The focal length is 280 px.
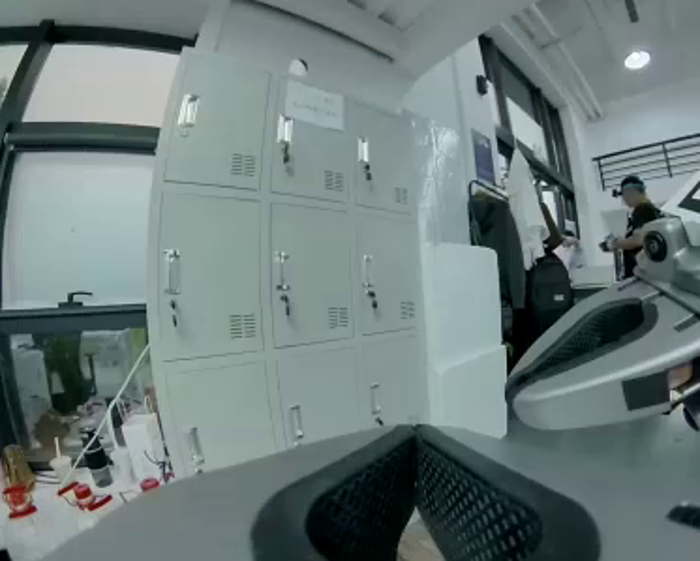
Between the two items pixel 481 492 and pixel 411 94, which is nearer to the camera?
pixel 481 492

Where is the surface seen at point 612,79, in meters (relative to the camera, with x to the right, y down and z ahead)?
(4.765, -4.040, 3.302)

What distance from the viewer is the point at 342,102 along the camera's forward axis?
98.5 cm

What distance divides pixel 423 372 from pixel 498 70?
13.545ft

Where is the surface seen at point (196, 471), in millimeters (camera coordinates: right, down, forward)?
(-444, 510, 673)

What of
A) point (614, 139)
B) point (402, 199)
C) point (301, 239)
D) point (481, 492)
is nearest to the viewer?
point (481, 492)

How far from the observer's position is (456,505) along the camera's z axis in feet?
0.23

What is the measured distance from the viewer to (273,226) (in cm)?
84.4

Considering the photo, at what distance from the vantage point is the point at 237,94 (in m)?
0.80

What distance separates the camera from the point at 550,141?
3.84 m

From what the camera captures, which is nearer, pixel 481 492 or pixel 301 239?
pixel 481 492

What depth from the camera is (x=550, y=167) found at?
3520mm

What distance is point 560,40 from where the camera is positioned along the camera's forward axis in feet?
9.61

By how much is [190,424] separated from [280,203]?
66.6 cm

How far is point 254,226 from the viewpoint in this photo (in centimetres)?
81.8

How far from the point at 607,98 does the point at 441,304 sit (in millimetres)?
6836

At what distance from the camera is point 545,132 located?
381.4cm

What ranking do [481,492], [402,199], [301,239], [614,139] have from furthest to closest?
[614,139] → [402,199] → [301,239] → [481,492]

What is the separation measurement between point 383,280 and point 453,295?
33.7 centimetres

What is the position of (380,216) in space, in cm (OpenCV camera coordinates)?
(10.7, -23.8, 103.7)

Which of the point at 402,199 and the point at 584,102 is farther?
the point at 584,102

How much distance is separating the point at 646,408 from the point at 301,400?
34.48 inches

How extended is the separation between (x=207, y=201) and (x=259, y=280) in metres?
0.26
